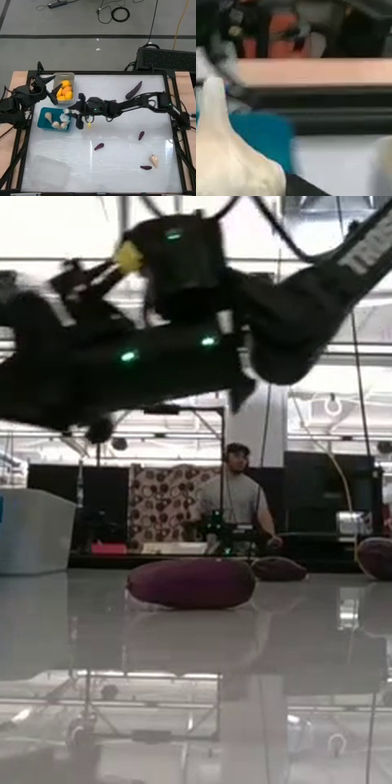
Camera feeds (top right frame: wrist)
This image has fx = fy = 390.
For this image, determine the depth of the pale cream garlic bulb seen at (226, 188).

9 cm.

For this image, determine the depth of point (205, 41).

33 cm.

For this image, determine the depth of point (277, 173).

10 cm.

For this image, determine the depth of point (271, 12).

191 cm.

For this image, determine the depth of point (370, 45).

207 cm.

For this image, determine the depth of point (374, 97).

45 cm.

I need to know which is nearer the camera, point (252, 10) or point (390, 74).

Point (390, 74).

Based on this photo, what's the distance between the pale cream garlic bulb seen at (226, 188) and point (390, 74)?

48 cm.

